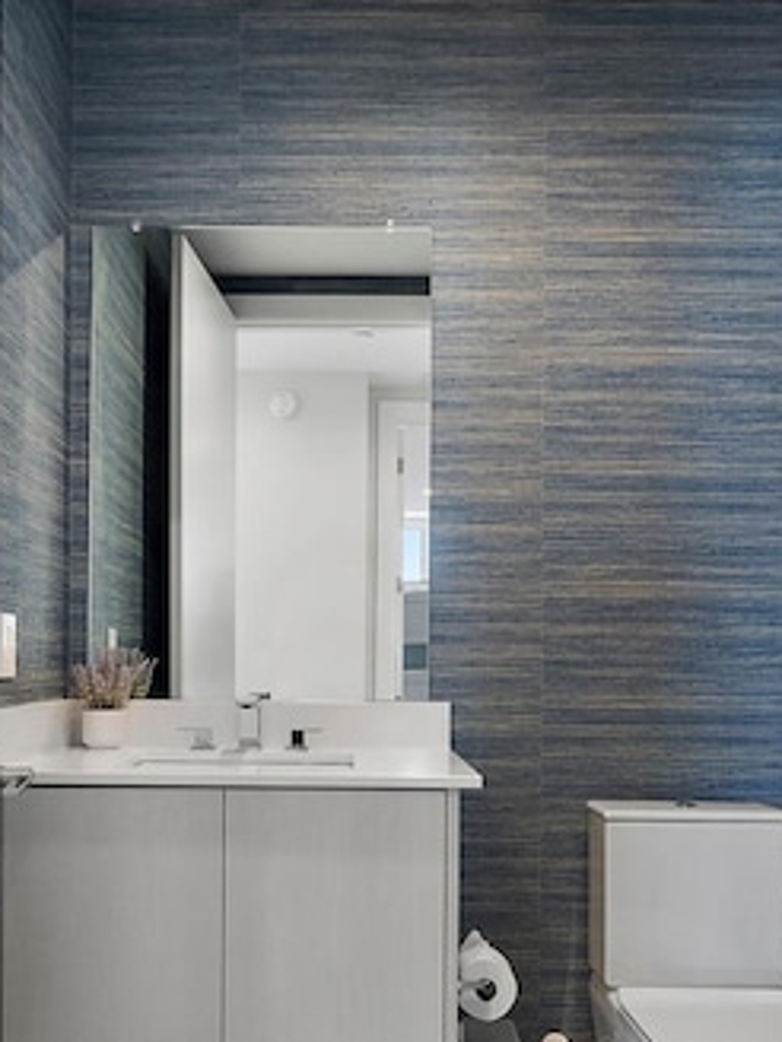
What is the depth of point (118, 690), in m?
2.588
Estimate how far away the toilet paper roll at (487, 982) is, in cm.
240.2
